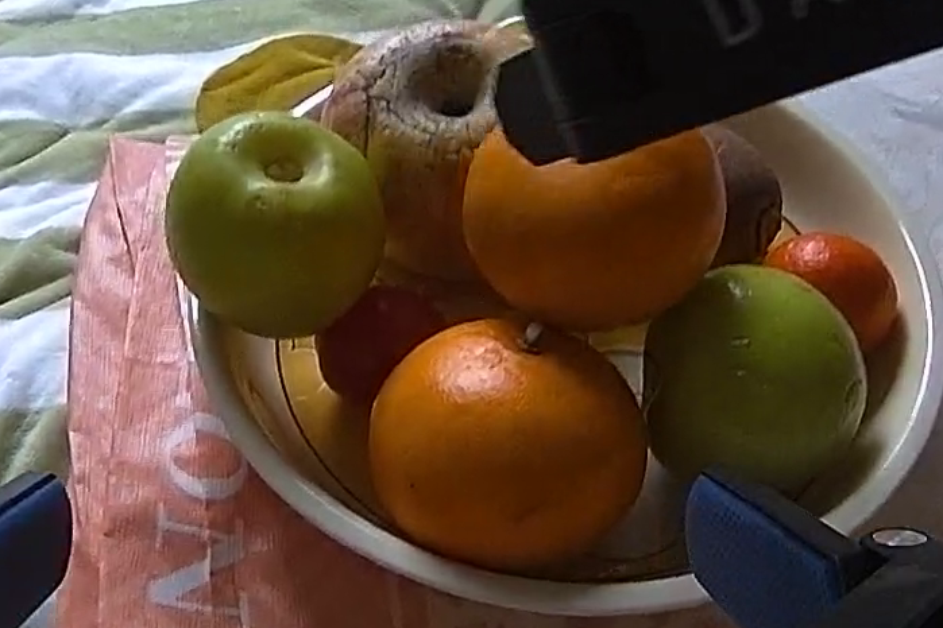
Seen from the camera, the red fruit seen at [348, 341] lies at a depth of 25 centimeters.
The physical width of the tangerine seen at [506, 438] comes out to 6 centimeters.
